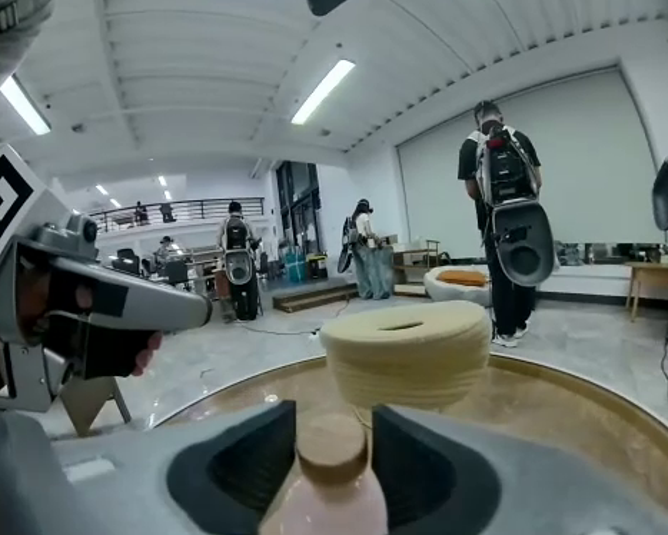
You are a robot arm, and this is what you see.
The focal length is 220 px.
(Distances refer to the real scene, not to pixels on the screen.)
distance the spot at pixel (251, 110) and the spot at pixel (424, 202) approx. 306.9 cm
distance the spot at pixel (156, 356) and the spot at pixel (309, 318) approx. 182.3 cm
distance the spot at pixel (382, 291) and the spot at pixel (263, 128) approx. 331.6 cm
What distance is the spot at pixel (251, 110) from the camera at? approx. 270.8 cm
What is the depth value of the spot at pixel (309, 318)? approx. 270.0 cm
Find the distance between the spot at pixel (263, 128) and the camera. approx. 319.0 cm
